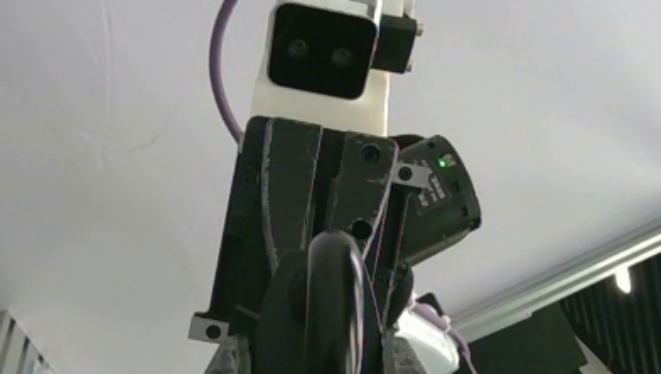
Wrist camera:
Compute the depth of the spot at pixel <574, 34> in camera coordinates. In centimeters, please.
87.1 cm
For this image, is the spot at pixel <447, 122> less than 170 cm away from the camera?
yes
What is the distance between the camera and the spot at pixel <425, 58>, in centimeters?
84.3 cm
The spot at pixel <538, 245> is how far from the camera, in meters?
0.980 m
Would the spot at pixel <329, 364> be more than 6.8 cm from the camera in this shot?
yes
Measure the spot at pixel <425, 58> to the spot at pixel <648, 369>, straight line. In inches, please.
161.8 in
